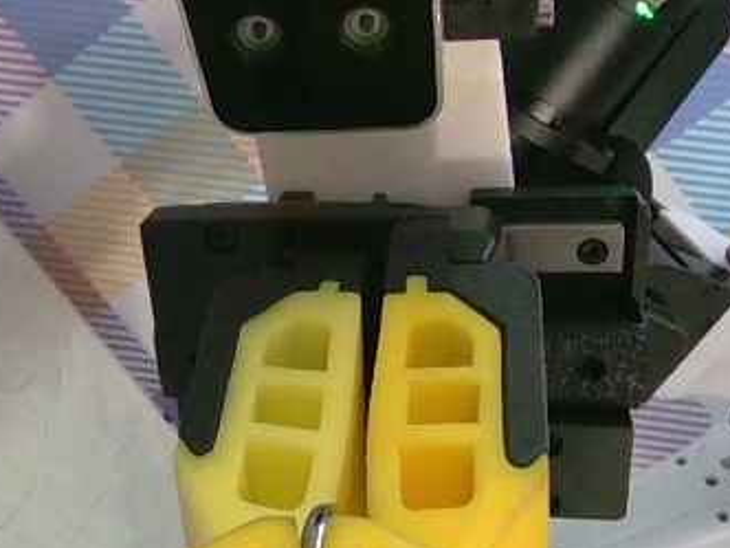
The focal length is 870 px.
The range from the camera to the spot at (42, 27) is 68.6 cm.
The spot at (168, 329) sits 17.8 cm from the camera.
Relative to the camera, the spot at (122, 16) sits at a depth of 68.4 cm.
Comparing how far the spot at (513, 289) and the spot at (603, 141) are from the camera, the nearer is the spot at (513, 289).
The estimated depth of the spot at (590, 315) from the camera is 17.8 cm.
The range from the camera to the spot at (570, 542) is 43.0 cm.
